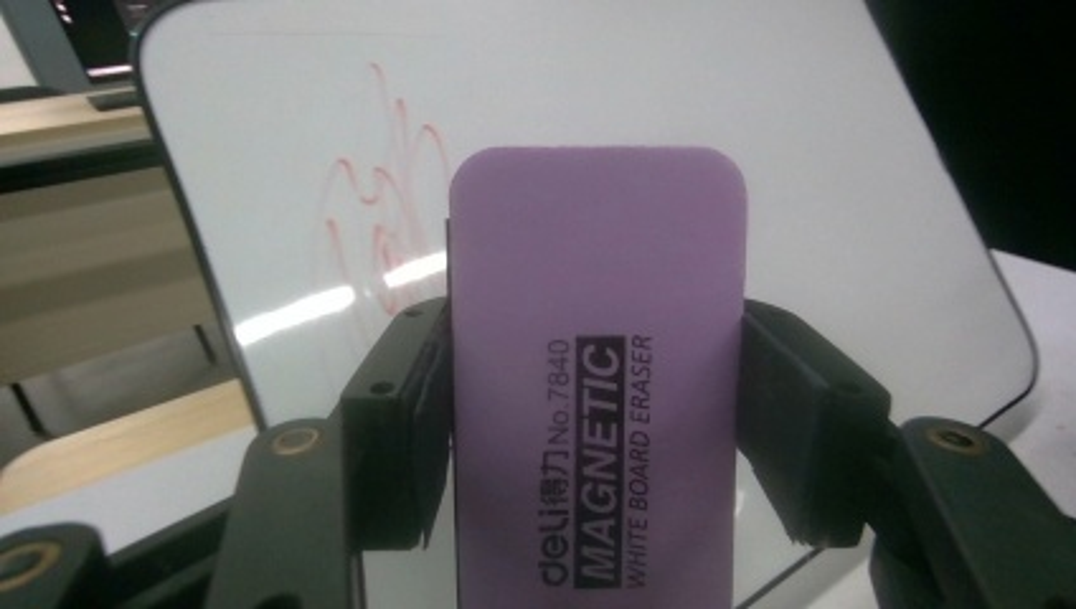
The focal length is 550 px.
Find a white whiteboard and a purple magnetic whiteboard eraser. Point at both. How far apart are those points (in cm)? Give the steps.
White whiteboard: pixel (326, 102), depth ≈ 21.2 cm
Purple magnetic whiteboard eraser: pixel (600, 232), depth ≈ 9.0 cm
Offset across the image ≈ 11.4 cm
Depth offset = 21.2 − 9.0 = 12.2 cm
Total distance = √(offset across the image² + depth offset²) = √(11.4² + 12.2²) = 16.7 cm
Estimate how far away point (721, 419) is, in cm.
9.1
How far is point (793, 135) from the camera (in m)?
0.293
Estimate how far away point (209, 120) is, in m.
0.196
